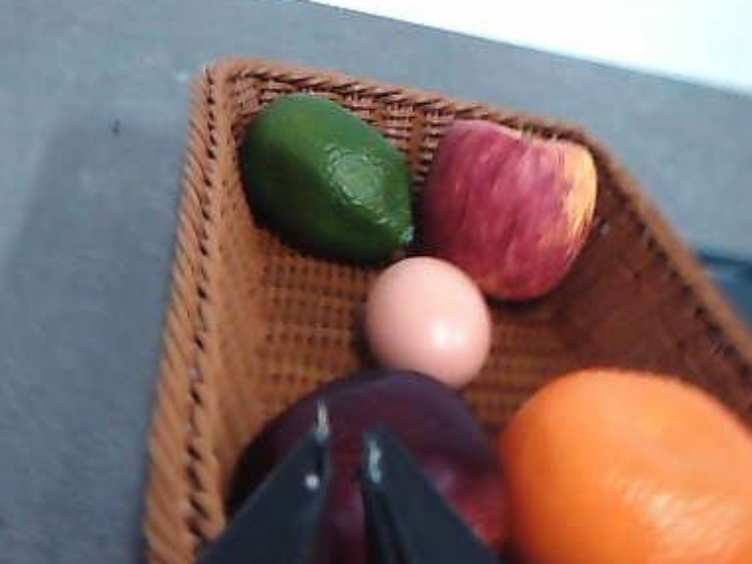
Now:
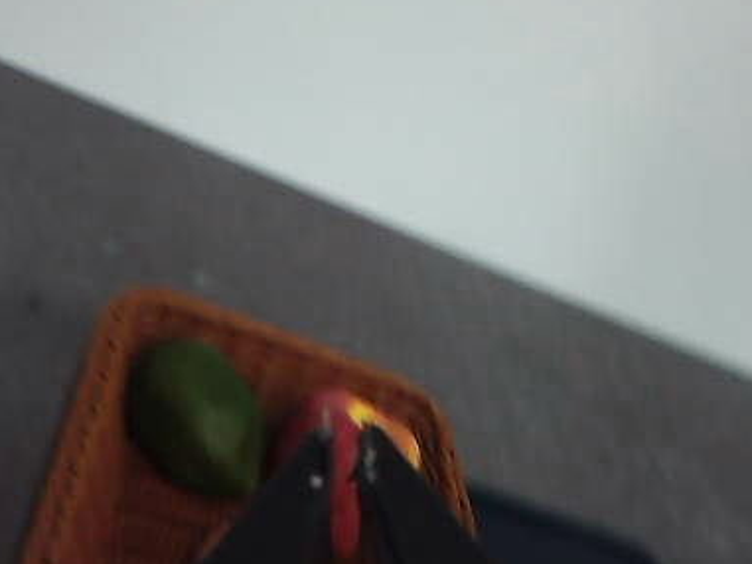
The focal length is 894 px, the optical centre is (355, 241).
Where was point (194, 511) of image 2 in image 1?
[347, 278]
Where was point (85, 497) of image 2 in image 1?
[224, 231]
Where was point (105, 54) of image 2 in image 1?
out of view
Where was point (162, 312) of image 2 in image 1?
[258, 80]
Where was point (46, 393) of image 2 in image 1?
[152, 200]
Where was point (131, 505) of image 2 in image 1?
[275, 278]
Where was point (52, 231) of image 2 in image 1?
[118, 71]
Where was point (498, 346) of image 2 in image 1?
[625, 126]
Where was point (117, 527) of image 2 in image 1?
[266, 297]
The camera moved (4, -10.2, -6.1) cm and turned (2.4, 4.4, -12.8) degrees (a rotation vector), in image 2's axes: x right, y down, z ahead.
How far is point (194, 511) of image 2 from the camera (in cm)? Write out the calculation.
In image 1: (347, 278)
Lens distortion: small
With the camera's turn undone = (347, 278) rotated by (-2.4, -4.4, 12.8) degrees = (266, 305)
Disparity in y = 305 - 511 = -206 px
Pixels from centre = 305 - 241 = 64 px
Depth = (focal length * move down - pixels from centre * move ahead) / disparity = (894 * (-10.2) - 64 * (-6.1)) / (-206) = (-9118.8 - (-390.4)) / (-206) = -8728.4 / (-206) = 42.4 cm
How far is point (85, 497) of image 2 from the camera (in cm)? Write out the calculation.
In image 1: (224, 231)
Lens distortion: small
With the camera's turn undone = (224, 231) rotated by (-2.4, -4.4, 12.8) degrees = (155, 231)
Disparity in y = 231 - 497 = -266 px
Pixels from centre = 231 - 241 = -10 px
Depth = (focal length * move down - pixels from centre * move ahead) / disparity = (894 * (-10.2) - (-10) * (-6.1)) / (-266) = (-9118.8 - 61) / (-266) = -9179.8 / (-266) = 34.5 cm
